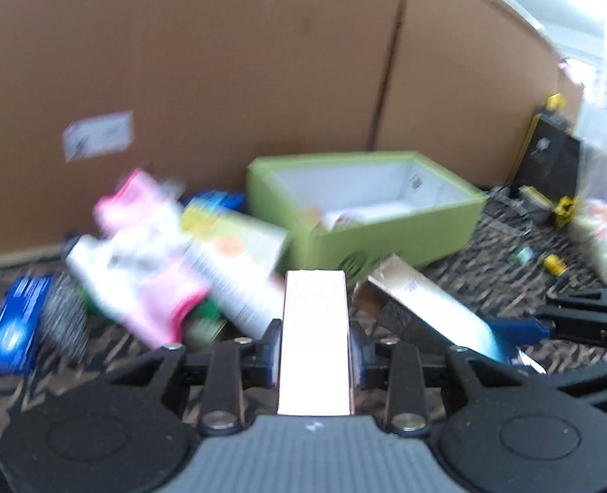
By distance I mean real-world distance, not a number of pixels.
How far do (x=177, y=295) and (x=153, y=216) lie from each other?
0.430ft

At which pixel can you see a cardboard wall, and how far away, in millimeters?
(269, 76), 376 millimeters

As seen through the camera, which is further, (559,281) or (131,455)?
(559,281)

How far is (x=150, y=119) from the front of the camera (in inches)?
13.39

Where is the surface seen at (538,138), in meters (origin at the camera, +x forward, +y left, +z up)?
(0.633, -0.598, 0.280)

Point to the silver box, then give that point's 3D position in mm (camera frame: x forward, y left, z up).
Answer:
(430, 315), at (158, -66, -36)

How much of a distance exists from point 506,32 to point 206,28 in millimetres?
591

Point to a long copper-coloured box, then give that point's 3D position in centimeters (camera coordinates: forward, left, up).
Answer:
(315, 306), at (13.7, -0.5, -2.6)

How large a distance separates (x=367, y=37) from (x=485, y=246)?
0.39 meters

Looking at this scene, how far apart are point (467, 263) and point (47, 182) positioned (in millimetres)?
596

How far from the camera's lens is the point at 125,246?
301 mm

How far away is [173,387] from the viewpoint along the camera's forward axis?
0.08 metres

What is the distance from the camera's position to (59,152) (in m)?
0.30

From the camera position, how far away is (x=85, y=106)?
29.1cm

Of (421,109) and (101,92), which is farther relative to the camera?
(421,109)

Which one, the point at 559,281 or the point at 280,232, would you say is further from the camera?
the point at 559,281

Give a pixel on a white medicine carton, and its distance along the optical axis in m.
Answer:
(234, 267), 0.292 m

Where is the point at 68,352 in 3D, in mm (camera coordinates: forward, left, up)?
(224, 213, -95)

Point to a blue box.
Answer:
(15, 332)

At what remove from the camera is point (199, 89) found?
1.140 feet

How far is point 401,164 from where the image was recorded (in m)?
0.51

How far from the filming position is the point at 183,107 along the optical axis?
0.35 metres

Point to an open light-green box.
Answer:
(373, 211)
